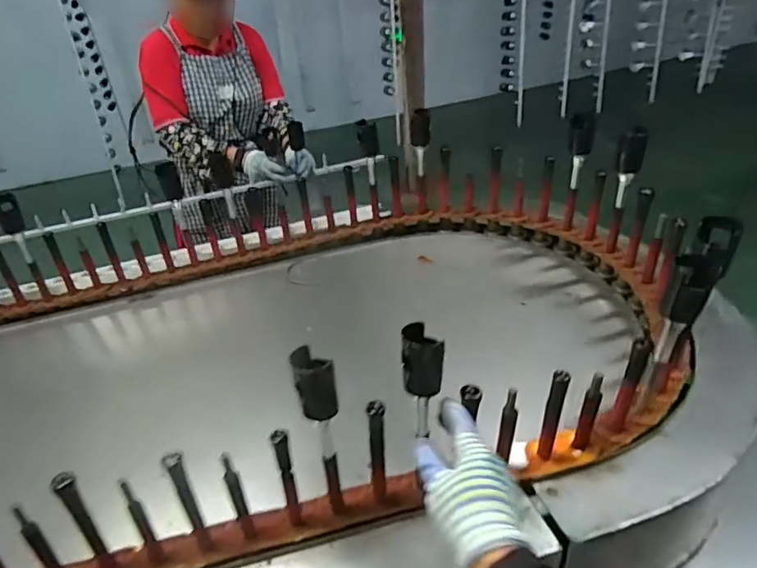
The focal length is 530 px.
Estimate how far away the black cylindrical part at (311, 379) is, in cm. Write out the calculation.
Edge pixels: (307, 345), (322, 422)
Physical size ~ 7.5 cm
Size in the image = sqrt((322 - 307)**2 + (422 - 345)**2) = 78 px
Distance from the camera = focal length * physical size / size in the image = 530 * 7.5 / 78 = 51.0 cm
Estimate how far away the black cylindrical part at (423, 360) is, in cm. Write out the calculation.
Edge pixels: (423, 323), (421, 398)
Physical size ~ 7.5 cm
Size in the image = sqrt((423 - 421)**2 + (398 - 323)**2) = 75 px
Distance from the camera = focal length * physical size / size in the image = 530 * 7.5 / 75 = 53.0 cm
